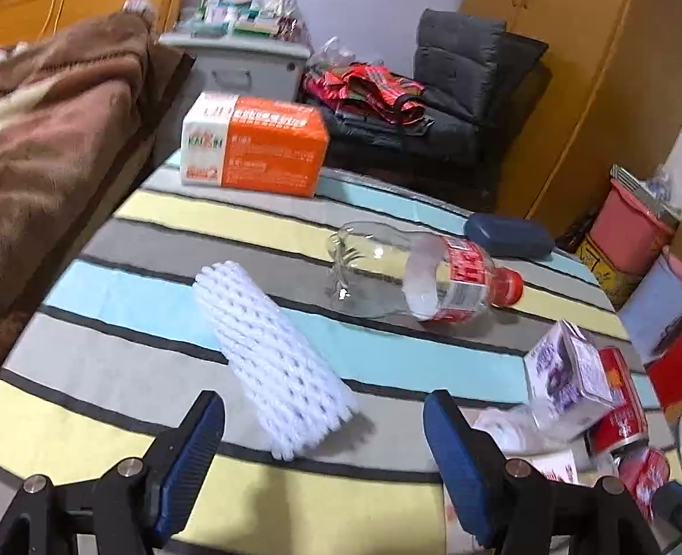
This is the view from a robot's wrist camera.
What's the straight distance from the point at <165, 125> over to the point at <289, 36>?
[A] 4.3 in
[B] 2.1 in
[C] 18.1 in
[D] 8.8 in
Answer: C
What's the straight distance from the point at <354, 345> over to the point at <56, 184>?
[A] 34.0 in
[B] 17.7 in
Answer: B
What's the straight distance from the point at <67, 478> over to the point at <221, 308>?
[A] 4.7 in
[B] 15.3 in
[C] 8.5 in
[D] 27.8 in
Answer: A
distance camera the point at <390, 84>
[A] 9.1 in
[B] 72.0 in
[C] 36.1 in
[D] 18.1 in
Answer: C
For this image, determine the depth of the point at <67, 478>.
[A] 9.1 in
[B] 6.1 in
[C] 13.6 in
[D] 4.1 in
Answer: D
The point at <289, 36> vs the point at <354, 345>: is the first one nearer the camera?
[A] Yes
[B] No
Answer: B
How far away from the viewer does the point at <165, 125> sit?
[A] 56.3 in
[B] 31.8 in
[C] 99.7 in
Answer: B
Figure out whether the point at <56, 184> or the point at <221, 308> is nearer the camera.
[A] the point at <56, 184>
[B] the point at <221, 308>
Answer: B
